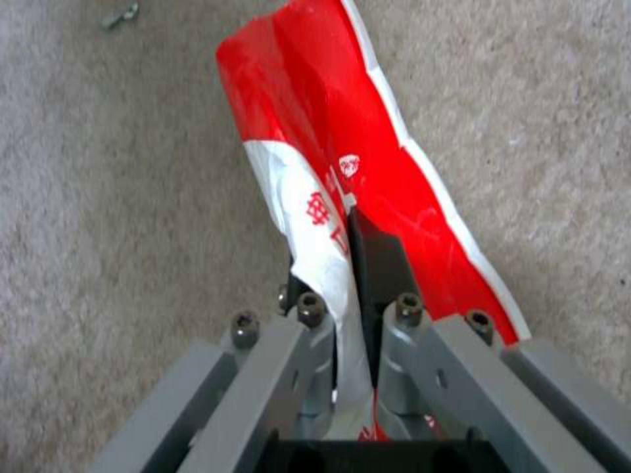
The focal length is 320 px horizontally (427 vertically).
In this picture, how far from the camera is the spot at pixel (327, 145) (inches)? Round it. Its depth is about 6 in.
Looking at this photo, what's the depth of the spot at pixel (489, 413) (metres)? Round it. Close to 0.06 m.
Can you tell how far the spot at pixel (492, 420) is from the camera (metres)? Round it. Maybe 0.06 m.
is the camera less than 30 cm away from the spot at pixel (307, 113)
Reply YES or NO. YES
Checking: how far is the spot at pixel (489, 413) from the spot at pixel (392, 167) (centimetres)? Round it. They're about 10 cm apart.
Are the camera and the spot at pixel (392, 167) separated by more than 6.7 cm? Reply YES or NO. YES
